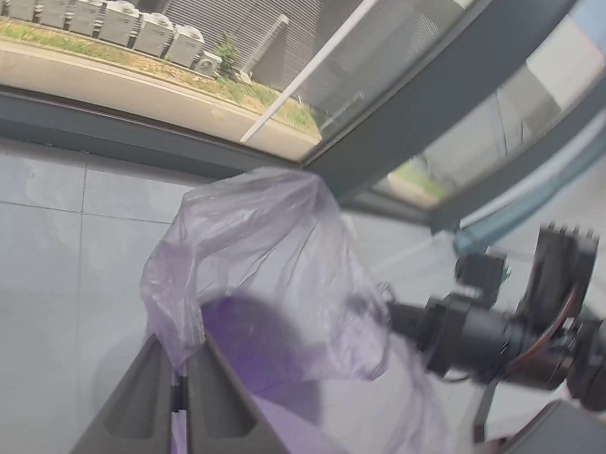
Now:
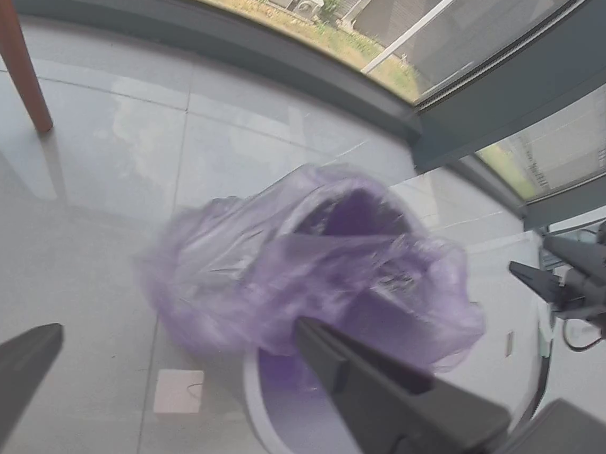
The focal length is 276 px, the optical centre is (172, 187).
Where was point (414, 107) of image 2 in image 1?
[299, 164]
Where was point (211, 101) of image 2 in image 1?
[104, 198]
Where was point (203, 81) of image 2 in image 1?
[96, 180]
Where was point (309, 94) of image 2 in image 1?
[196, 174]
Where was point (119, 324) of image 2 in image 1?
[47, 421]
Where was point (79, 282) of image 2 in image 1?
[3, 389]
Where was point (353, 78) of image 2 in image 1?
[236, 152]
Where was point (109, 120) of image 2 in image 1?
[9, 231]
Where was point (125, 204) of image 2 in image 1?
[33, 311]
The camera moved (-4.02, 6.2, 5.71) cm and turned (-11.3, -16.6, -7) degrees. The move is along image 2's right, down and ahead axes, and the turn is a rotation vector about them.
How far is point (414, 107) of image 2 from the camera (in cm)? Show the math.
Same point in image 1: (299, 164)
Lens distortion: too large to triangulate
Depth ≈ 59.0 cm
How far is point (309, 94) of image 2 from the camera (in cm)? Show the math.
Same point in image 1: (196, 174)
Lens distortion: too large to triangulate
Depth ≈ 54.7 cm
